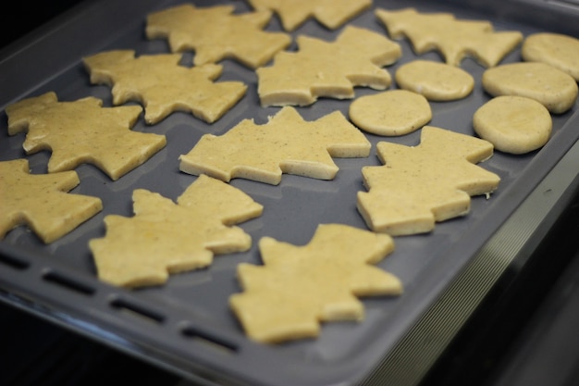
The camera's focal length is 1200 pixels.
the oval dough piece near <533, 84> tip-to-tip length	5.7 centimetres
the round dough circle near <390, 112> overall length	4.7 centimetres
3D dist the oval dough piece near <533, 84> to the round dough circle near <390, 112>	9.0 centimetres
